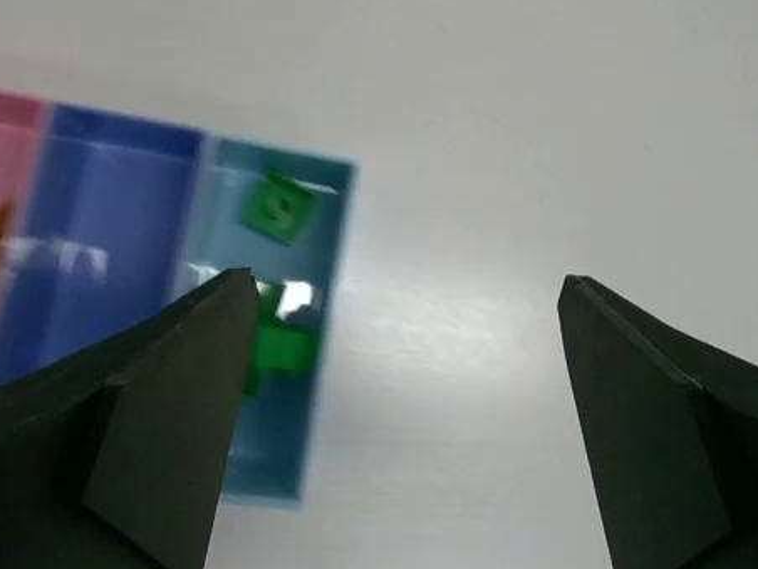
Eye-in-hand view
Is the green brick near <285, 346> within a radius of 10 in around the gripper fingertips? Yes
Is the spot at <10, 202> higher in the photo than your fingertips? Yes
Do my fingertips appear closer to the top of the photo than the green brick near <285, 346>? Yes
